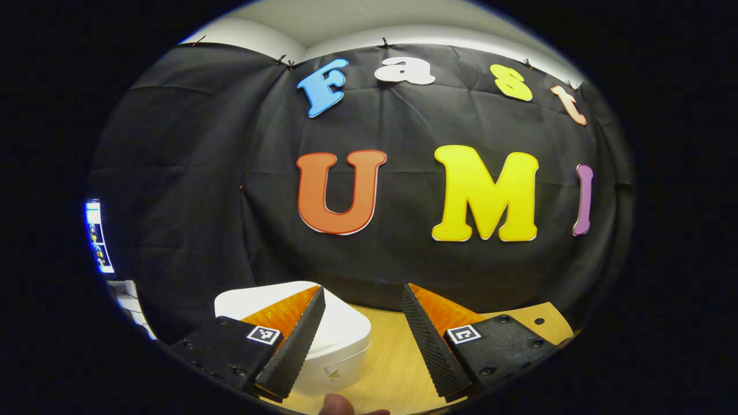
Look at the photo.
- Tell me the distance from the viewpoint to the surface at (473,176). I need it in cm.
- 42.0 cm.
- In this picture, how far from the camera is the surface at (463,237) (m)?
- 0.434 m.
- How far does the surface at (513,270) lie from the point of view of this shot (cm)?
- 39.1 cm.
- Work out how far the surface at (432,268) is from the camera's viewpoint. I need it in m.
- 0.468 m.
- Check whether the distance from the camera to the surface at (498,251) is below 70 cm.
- Yes.
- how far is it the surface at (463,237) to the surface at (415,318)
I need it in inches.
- 15.7 in.
